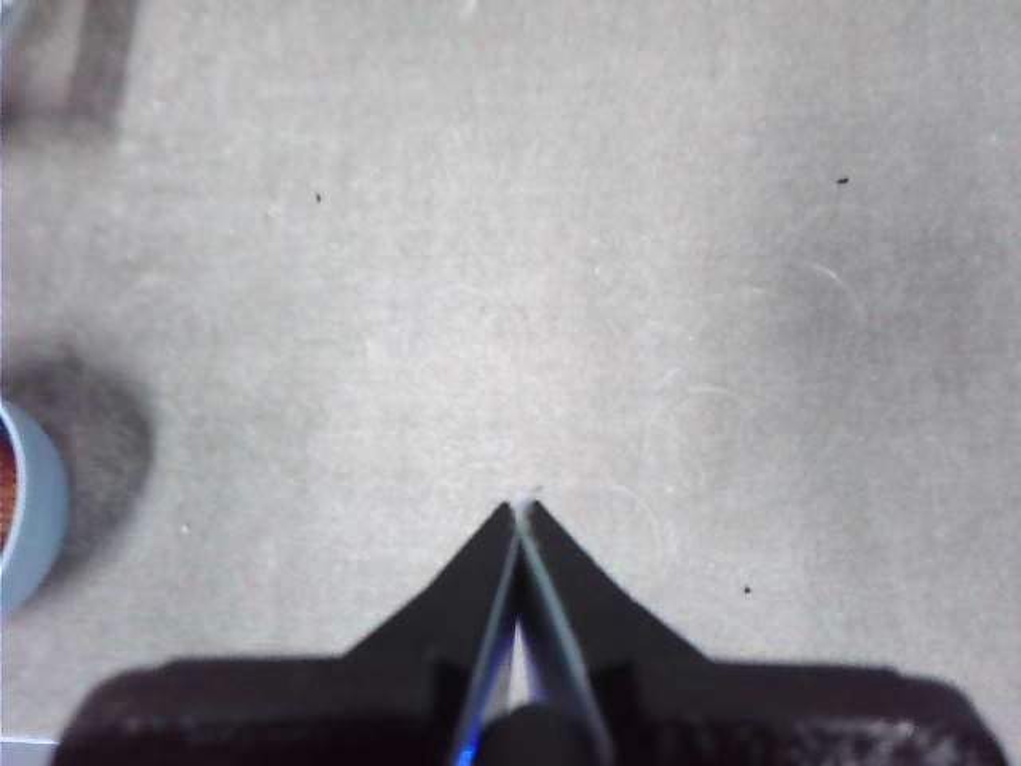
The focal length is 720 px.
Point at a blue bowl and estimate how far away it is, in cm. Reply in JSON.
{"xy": [34, 541], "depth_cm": 28.8}
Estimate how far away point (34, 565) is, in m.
0.293
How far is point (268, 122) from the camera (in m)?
0.371
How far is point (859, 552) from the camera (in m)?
0.286
